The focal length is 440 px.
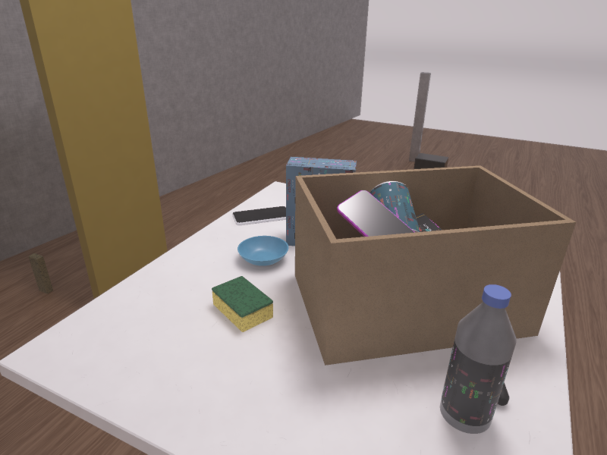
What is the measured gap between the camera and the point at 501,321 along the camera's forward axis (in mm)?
515

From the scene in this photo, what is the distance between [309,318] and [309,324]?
0.016 m

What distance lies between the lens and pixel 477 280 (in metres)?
0.668

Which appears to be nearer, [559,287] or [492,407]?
[492,407]

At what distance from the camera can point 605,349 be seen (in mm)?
1894

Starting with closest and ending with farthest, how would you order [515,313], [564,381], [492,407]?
[492,407]
[564,381]
[515,313]

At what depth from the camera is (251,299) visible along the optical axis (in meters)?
0.772

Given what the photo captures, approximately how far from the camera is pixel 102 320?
2.536 ft

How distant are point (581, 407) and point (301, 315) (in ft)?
4.649

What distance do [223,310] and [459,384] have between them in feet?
1.363

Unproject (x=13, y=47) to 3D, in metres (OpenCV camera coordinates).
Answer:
(-1.487, -0.923, 2.233)

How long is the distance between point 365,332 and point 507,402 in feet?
0.714

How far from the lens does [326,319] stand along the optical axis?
0.647 meters

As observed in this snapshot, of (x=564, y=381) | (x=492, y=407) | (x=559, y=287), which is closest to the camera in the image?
(x=492, y=407)

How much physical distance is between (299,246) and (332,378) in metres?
0.263

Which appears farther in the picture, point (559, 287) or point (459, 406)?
point (559, 287)

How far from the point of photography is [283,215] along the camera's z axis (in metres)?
1.147

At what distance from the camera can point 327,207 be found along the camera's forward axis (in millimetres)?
843

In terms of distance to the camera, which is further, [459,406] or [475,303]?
[475,303]

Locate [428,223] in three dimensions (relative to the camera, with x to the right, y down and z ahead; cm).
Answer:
(23.6, -0.8, 82.3)

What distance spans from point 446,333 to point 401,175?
1.009ft

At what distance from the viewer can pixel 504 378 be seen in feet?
1.789

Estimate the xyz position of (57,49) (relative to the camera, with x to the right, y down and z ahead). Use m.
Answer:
(-0.867, -0.626, 1.535)
